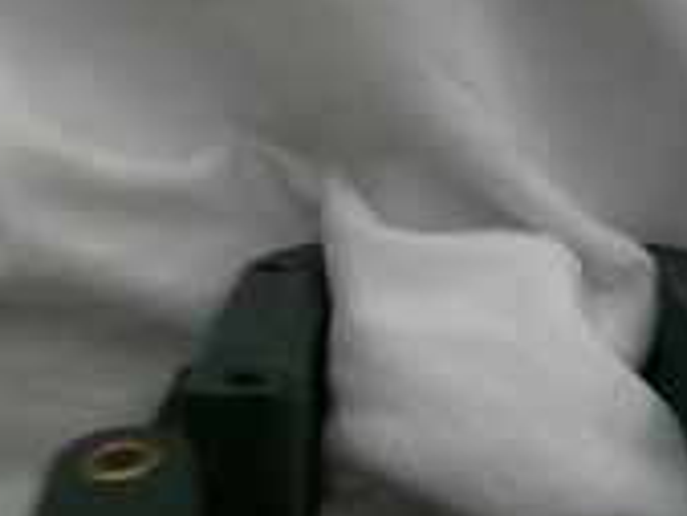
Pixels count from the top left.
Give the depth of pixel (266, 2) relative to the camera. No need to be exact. 9cm.
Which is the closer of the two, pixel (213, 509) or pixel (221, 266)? Pixel (213, 509).
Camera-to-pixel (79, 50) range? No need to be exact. 10cm.
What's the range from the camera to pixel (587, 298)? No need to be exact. 10cm.
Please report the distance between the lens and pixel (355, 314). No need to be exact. 9cm.
